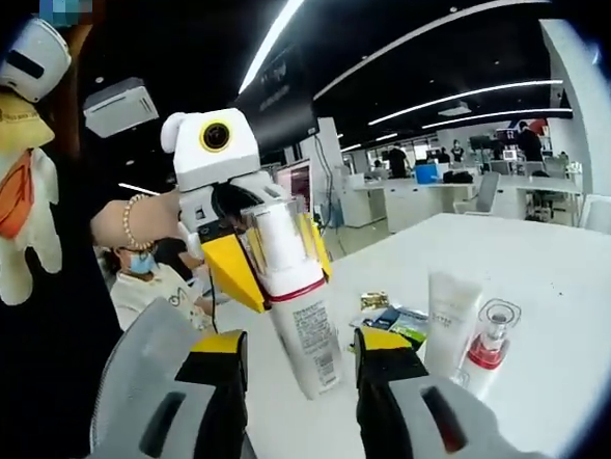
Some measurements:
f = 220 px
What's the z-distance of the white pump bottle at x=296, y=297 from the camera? 0.09 meters
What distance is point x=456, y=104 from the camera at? 3.80 meters
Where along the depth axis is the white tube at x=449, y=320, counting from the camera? 0.16 meters
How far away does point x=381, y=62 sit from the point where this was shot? 2.49 meters
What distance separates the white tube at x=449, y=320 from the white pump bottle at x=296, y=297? 0.17 meters
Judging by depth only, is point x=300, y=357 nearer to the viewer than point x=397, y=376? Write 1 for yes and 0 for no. 0
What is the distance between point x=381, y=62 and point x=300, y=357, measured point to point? 3.74 meters
